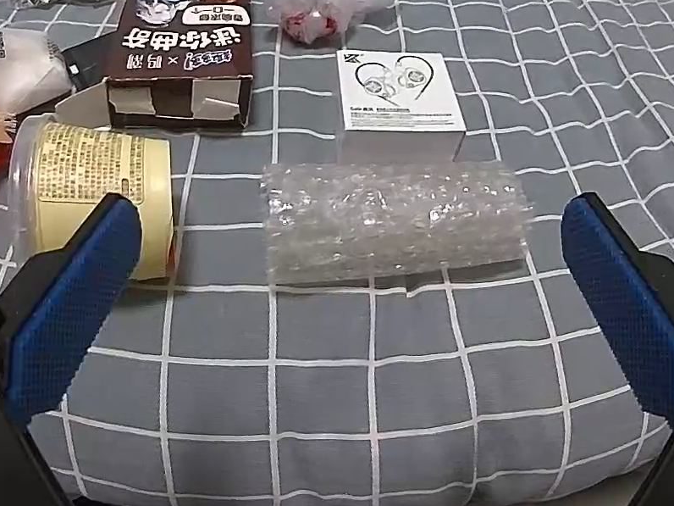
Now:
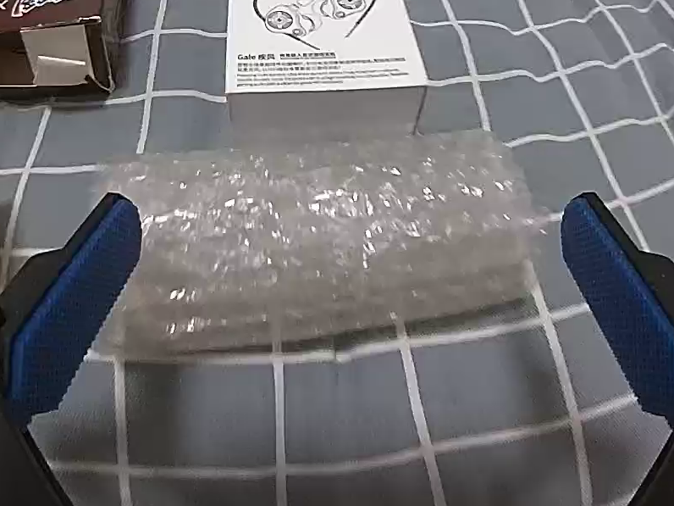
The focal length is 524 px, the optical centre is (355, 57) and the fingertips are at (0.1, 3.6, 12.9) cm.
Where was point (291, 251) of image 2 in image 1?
[388, 219]
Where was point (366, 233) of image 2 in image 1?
[431, 210]
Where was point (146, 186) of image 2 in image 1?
[295, 183]
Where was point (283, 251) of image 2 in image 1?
[384, 219]
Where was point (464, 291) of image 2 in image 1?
[485, 250]
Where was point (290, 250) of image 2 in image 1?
[388, 218]
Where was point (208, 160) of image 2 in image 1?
[334, 169]
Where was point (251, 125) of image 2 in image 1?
[355, 150]
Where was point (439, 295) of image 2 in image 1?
[471, 250]
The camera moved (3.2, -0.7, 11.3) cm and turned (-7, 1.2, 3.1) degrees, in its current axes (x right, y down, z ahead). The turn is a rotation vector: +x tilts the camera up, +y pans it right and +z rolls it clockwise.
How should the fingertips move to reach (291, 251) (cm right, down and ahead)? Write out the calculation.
Same point in image 1: (388, 219)
Lens distortion: small
Corrected for the turn = (388, 219) rotated by (7, -1.2, -3.1) degrees = (383, 149)
Shift in y = 149 - 251 = -102 px
Pixels from centre = 149 - 57 = 92 px
Depth = (focal length × move down - pixels from centre × move ahead) / shift = (524 × (-0.7) - 92 × 11.3) / (-102) = (-366.8 - 1039.6) / (-102) = -1406.4 / (-102) = 13.8 cm
Right of the camera ≈ -1.8 cm
Down from the camera ≈ 5.4 cm
Offset = (right, down, depth) - fingertips = (-1.8, 5.4, 13.8) - (0.1, 3.6, 12.9) = (-1.9, 1.8, 0.9) cm
Between the fingers? no
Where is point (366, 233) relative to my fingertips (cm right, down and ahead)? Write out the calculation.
Same point in image 1: (431, 210)
Lens distortion: small
Corrected for the turn = (431, 210) rotated by (7, -1.2, -3.1) degrees = (424, 138)
Shift in y = 138 - 233 = -95 px
Pixels from centre = 138 - 57 = 81 px
Depth = (focal length × move down - pixels from centre × move ahead) / shift = (524 × (-0.7) - 81 × 11.3) / (-95) = (-366.8 - 915.3) / (-95) = -1282.1 / (-95) = 13.5 cm
Right of the camera ≈ 0.3 cm
Down from the camera ≈ 4.7 cm
Offset = (right, down, depth) - fingertips = (0.3, 4.7, 13.5) - (0.1, 3.6, 12.9) = (0.2, 1.1, 0.6) cm
Between the fingers? maybe
